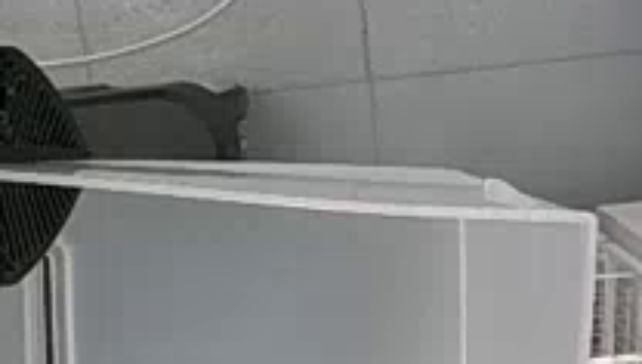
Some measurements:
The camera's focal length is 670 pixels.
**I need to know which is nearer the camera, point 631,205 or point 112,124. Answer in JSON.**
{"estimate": "point 112,124"}

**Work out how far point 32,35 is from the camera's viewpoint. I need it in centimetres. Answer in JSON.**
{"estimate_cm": 96.6}

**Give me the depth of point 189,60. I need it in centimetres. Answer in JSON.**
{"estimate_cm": 97.5}

